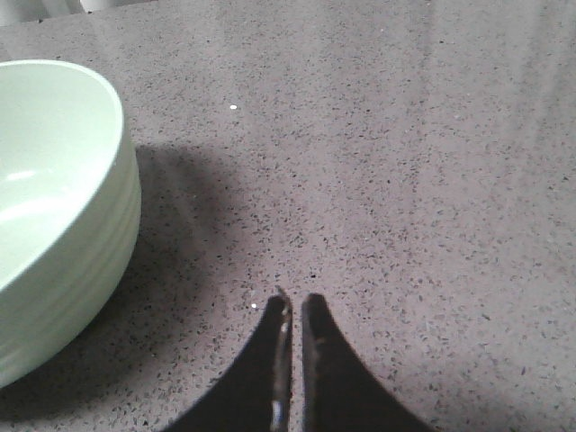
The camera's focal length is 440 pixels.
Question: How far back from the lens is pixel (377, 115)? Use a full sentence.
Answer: Pixel (377, 115) has a depth from the camera of 33.6 cm.

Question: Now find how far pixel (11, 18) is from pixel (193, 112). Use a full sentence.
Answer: As the crow flies, pixel (193, 112) to pixel (11, 18) is 37.8 cm.

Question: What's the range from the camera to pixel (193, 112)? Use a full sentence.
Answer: The range from the camera to pixel (193, 112) is 37.4 cm.

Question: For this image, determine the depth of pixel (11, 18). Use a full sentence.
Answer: The camera is separated from pixel (11, 18) by 57.1 cm.

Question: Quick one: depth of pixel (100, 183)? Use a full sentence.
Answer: In camera coordinates, pixel (100, 183) has a depth of 17.6 cm.

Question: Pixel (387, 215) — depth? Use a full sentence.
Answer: In camera coordinates, pixel (387, 215) has a depth of 26.9 cm.

